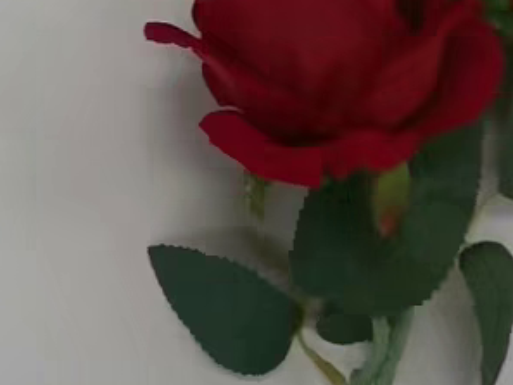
Cutting away the image from the bottom up, is the bloom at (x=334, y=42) gone before the serrated leaf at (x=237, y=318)?
A) yes
B) no
Answer:
B
Which way would a fan aimed from the bloom at the serrated leaf push the air, left or right as seen by the camera?
A) right
B) left
Answer:
B
To move the bloom onto the spot of the serrated leaf by the shortest path, which way does it go in the image, right or left?
A) left
B) right
Answer:
A
